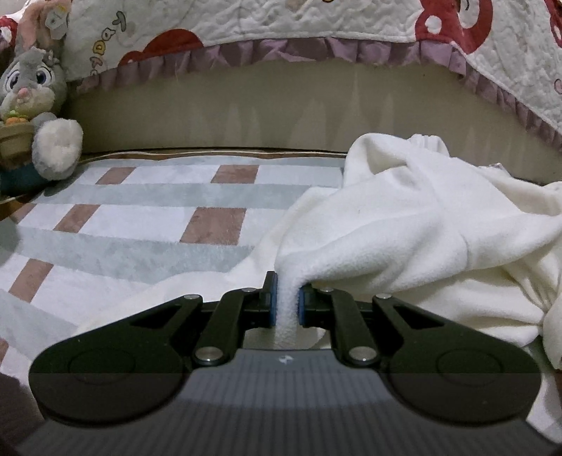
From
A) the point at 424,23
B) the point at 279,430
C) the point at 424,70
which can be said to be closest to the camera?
the point at 279,430

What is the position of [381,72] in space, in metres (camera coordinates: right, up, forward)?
(0.175, 0.262, 0.399)

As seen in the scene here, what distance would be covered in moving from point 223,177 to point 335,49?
0.949 feet

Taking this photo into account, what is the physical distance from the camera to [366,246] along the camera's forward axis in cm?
14.2

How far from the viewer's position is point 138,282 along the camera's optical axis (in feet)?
0.790

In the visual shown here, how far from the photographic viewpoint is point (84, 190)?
0.389 meters

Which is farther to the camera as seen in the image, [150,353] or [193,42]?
[193,42]

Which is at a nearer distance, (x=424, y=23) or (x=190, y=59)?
(x=424, y=23)

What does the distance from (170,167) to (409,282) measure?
43.8cm

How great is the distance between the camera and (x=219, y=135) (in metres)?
0.503

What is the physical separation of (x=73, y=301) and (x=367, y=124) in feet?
1.762

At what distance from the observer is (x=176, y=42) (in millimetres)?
379

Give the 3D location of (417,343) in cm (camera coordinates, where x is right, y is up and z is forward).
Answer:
(3.8, -3.5, 6.2)

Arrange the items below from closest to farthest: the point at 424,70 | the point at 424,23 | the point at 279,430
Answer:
the point at 279,430 → the point at 424,23 → the point at 424,70

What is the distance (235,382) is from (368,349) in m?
0.035

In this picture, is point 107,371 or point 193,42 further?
point 193,42

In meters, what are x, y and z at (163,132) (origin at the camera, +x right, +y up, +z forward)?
(-0.258, 0.183, 0.502)

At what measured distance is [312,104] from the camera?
17.80 inches

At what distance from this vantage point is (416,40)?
1.061ft

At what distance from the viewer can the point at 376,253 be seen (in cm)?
14.2

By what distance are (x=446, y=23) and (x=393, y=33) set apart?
10.3 cm

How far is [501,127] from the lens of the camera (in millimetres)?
407

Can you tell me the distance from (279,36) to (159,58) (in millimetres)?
232
